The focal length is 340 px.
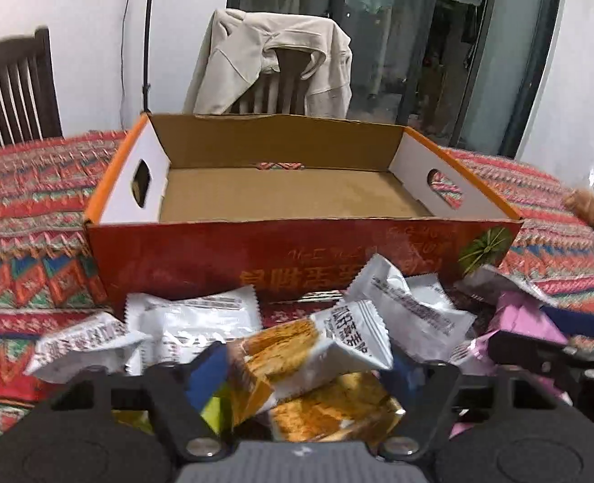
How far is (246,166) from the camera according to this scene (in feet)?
1.29

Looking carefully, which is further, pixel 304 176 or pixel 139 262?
pixel 304 176

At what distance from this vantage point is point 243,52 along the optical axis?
0.98 meters

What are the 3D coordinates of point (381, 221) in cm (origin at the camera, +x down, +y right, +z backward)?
(-1.2, 5.1, -20.0)

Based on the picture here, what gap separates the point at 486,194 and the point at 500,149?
260.3 cm

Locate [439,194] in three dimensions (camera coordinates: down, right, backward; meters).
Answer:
(-0.055, 0.159, -0.355)

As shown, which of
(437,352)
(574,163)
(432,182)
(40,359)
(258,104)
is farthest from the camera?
(574,163)

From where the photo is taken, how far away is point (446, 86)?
10.028 ft

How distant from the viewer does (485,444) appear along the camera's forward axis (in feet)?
0.17

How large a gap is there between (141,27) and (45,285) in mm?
1530

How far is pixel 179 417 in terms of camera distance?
67 mm

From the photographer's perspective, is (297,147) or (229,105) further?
(229,105)

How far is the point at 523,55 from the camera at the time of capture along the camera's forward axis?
182.8cm

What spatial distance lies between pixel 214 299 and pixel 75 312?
0.10 m

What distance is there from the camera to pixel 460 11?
2262 millimetres

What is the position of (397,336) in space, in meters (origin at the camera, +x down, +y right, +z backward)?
(0.053, 0.057, -0.180)

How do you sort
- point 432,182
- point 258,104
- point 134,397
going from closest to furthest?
point 134,397
point 432,182
point 258,104

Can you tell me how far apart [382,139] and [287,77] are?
80.9cm

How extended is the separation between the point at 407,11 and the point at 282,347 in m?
2.43

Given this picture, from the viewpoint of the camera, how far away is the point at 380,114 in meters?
2.19

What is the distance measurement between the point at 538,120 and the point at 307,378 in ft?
9.60

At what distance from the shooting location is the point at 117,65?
122.8 centimetres

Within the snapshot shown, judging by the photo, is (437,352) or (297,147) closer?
(437,352)
